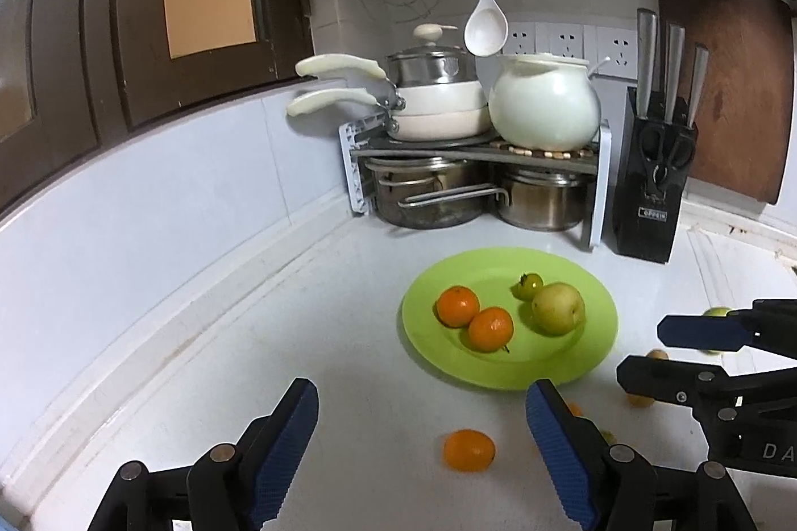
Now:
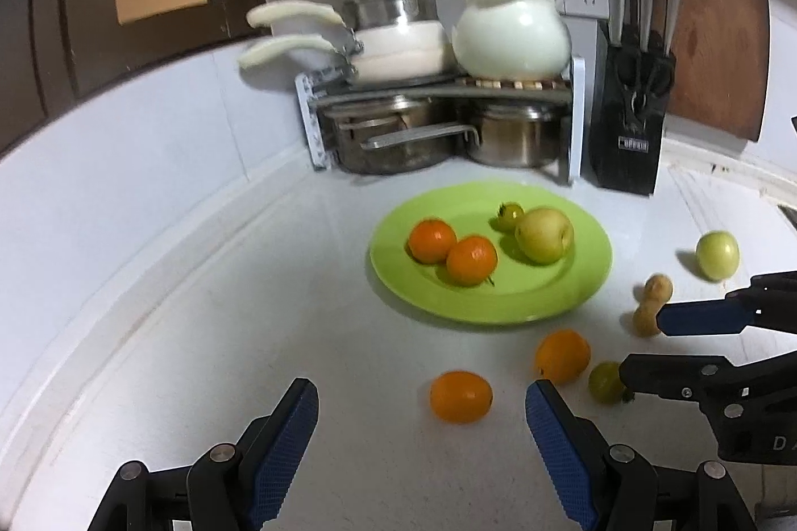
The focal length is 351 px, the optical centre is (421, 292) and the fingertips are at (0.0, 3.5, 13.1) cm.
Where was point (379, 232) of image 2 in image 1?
[410, 293]
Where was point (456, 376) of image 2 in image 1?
[467, 434]
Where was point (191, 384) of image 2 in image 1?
[232, 413]
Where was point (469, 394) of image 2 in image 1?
[476, 450]
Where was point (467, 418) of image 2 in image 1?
[472, 469]
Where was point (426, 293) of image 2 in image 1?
[448, 355]
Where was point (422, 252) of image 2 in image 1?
[448, 317]
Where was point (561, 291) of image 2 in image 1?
[568, 361]
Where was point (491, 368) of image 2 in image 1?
[499, 429]
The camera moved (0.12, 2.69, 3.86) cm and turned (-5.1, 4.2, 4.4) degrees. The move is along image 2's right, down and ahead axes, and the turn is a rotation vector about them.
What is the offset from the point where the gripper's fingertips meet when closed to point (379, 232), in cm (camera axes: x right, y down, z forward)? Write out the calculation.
Match in image 1: (410, 293)
Lens distortion: small
With the camera's turn undone = (410, 293) rotated by (5.1, -4.2, -4.4) degrees = (383, 263)
Disparity in y = 263 - 232 = 31 px
Pixels from centre = 263 - 292 = -29 px
Depth = (focal length * move down - pixels from centre * move ahead) / disparity = (351 * 2.69 - (-29) * 3.86) / 31 = (944.19 - (-111.94)) / 31 = 1056.13 / 31 = 34.1 cm
Right of the camera = (x - centre x) * depth / focal length = (379 - 421) * 34.1 / 351 = -4.1 cm
Down from the camera = (y - centre y) * depth / focal length = (232 - 292) * 34.1 / 351 = -5.8 cm
Offset = (right, down, depth) - fingertips = (-4.1, -5.8, 34.1) - (0.0, 3.5, 13.1) = (-4.1, -9.3, 21.0) cm
Between the fingers? no
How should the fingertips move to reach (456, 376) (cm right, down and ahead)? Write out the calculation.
Match in image 1: (467, 434)
Lens distortion: too large to triangulate
Depth by eye ~ 19.6 cm
Right of the camera = (x - centre x) * depth / focal length = (456 - 421) * 19.6 / 351 = 2.0 cm
Down from the camera = (y - centre y) * depth / focal length = (376 - 292) * 19.6 / 351 = 4.7 cm
Offset = (right, down, depth) - fingertips = (2.0, 4.7, 19.6) - (0.0, 3.5, 13.1) = (2.0, 1.2, 6.5) cm
Between the fingers? no
